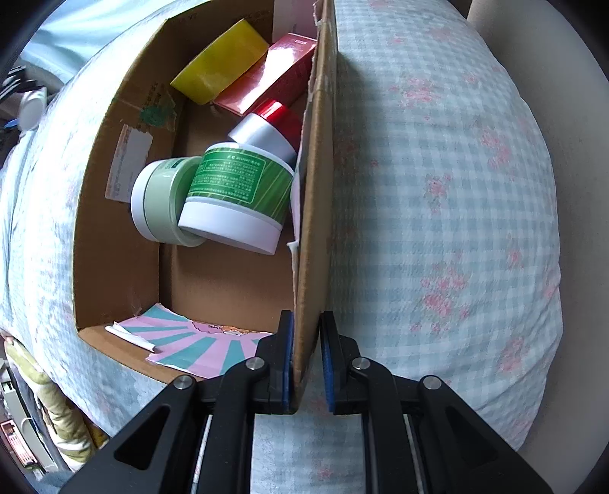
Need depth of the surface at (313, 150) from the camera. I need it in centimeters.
Approximately 8.9 centimeters
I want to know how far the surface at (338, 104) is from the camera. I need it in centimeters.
Approximately 18.7 centimeters
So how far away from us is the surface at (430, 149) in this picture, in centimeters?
Approximately 17.6 centimeters
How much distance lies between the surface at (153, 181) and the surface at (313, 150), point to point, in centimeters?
Approximately 11.9 centimeters
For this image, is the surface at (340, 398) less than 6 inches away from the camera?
Yep
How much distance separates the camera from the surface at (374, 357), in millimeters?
Approximately 176 millimeters
